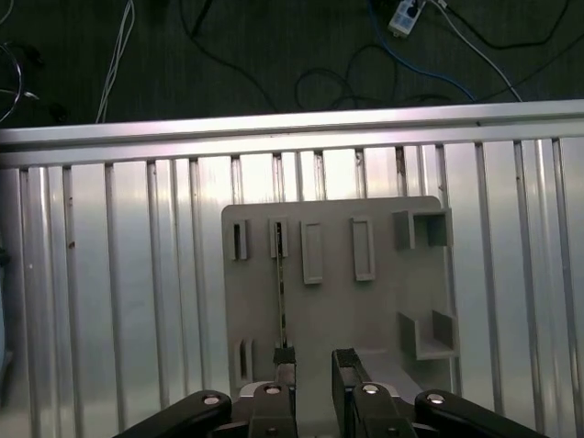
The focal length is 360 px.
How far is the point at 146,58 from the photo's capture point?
118.7 cm

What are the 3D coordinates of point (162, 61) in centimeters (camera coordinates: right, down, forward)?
(-42.5, -51.3, 118.6)

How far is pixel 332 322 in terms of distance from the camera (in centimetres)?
33.5

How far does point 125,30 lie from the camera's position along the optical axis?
3.909 ft

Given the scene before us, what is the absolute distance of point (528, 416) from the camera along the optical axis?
34.4 cm

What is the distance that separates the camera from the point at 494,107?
1.175 ft

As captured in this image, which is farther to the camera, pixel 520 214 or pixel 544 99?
pixel 544 99

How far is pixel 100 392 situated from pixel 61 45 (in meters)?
1.263

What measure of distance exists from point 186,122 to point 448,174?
0.845 feet

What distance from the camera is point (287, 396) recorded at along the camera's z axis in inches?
4.16

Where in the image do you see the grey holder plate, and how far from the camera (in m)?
[384, 303], 0.338 m

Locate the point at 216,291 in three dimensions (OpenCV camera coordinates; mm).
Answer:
(-71, 68, 341)

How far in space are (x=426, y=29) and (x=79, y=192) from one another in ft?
4.125

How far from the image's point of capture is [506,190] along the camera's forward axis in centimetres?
35.5

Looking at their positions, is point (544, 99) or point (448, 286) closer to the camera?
point (448, 286)

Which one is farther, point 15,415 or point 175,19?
point 175,19

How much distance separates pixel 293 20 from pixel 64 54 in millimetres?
758

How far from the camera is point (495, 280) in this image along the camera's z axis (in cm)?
35.0
